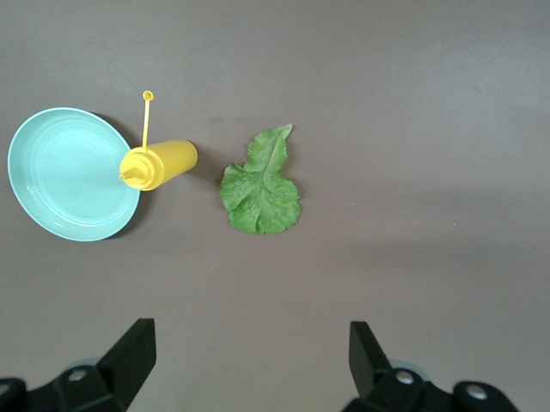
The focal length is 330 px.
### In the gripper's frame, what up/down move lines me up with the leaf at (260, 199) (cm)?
up by 3.2

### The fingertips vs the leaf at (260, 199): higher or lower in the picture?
lower

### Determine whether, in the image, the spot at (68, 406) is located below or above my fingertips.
below

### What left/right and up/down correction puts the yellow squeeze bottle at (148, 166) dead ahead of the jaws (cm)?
left by 12.3, then up by 8.0

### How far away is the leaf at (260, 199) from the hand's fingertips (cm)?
34.0

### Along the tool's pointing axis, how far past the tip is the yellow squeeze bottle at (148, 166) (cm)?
19.6

